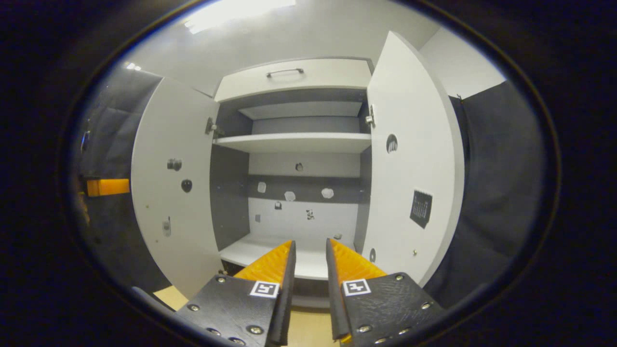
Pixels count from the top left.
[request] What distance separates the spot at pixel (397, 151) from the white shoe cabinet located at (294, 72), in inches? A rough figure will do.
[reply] 13 inches
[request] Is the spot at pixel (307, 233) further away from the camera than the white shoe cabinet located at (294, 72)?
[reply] yes
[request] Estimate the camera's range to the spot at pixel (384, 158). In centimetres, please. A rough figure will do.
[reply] 25 centimetres
